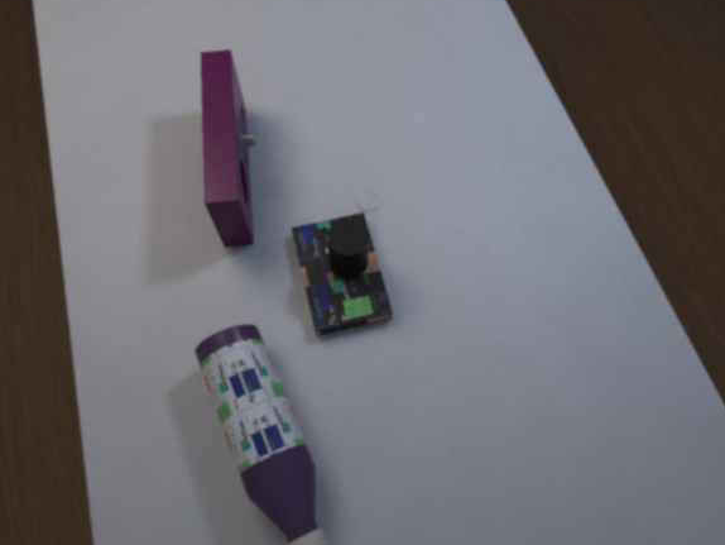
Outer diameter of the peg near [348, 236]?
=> 3.8 cm
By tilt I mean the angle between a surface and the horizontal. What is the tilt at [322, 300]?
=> 0 degrees
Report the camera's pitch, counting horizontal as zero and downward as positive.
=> 66 degrees
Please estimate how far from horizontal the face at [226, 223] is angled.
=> 90 degrees
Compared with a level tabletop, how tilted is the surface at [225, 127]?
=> 0 degrees
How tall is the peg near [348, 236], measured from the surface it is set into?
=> 5.4 cm
